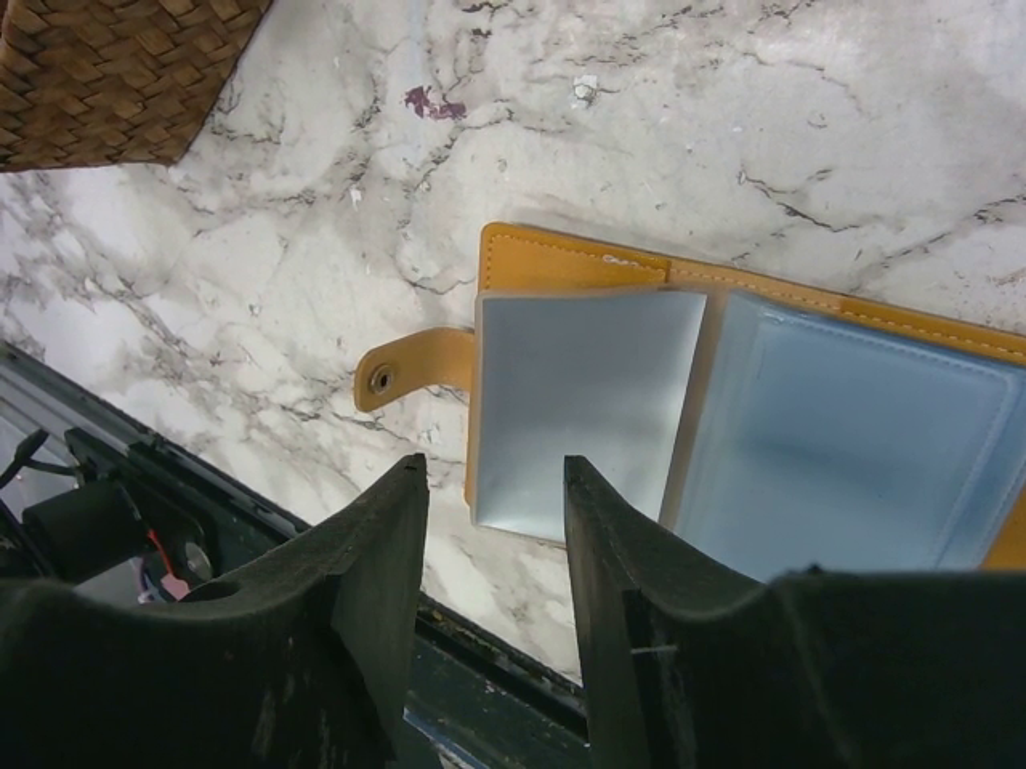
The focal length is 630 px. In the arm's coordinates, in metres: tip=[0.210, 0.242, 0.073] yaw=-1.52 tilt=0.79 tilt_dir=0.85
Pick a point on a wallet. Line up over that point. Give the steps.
Wallet: pixel (795, 425)
Spot straight below the gripper: (580, 417)
Error right in the picture ≈ 0.054 m
Error up in the picture ≈ 0.006 m
Picture right, in the arm's axes = (cos(yaw), sin(yaw)) = (cos(-1.52), sin(-1.52)) = (0.051, -0.999)
Picture up, in the arm's axes = (-sin(yaw), cos(yaw)) = (0.999, 0.051)
Move = error right × picture right + error up × picture up = 0.054 × (0.051, -0.999) + 0.006 × (0.999, 0.051) = (0.009, -0.054) m
New position = tip + move = (0.210, 0.242) + (0.009, -0.054) = (0.219, 0.188) m
Length of the move = √(0.009² + (-0.054)²) = 0.055 m
Lined up already (within 0.02 m)? 0.055 ≥ 0.02, so no
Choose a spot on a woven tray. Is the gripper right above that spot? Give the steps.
Woven tray: pixel (108, 80)
Spot straight below the gripper: (580, 417)
Error right in the picture ≈ -0.170 m
Error up in the picture ≈ 0.099 m
Picture right, in the arm's axes = (cos(yaw), sin(yaw)) = (cos(-1.52), sin(-1.52)) = (0.051, -0.999)
Picture up, in the arm's axes = (-sin(yaw), cos(yaw)) = (0.999, 0.051)
Move = error right × picture right + error up × picture up = -0.170 × (0.051, -0.999) + 0.099 × (0.999, 0.051) = (0.090, 0.175) m
New position = tip + move = (0.210, 0.242) + (0.090, 0.175) = (0.300, 0.417) m
Length of the move = √(0.090² + 0.175²) = 0.197 m
Lined up (within 0.02 m)? 0.197 ≥ 0.02, so no
